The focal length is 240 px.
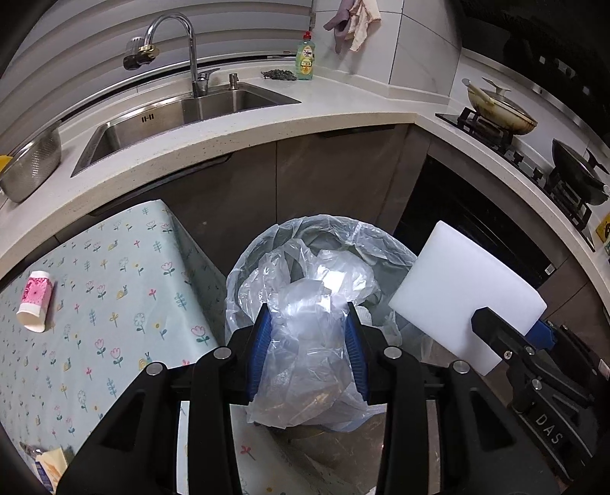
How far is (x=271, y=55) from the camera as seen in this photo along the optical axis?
0.775m

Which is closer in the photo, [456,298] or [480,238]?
[456,298]

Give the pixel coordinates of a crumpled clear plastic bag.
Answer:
(309, 343)

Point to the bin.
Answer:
(244, 274)

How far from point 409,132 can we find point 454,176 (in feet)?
0.712

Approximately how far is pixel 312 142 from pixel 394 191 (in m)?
0.500

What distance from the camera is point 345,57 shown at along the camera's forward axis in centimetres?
71.7

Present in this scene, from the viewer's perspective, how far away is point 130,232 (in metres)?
0.285

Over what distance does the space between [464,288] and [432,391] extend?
8.7 centimetres

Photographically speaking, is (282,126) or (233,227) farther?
(233,227)

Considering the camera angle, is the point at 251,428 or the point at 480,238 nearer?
the point at 251,428

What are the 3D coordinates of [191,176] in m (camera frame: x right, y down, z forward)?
(-0.212, -0.133, 0.387)

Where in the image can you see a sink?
(183, 114)

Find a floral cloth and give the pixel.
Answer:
(114, 305)

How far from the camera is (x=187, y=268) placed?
271 mm

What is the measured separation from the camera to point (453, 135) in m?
0.546

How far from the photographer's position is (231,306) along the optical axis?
0.714 ft

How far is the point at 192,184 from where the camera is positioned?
40.1 centimetres

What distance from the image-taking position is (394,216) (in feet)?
3.065

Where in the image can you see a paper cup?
(36,301)

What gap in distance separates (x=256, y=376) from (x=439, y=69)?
4.085 feet

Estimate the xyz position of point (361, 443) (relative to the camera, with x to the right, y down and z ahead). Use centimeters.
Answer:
(21.6, 75.1, 64.8)
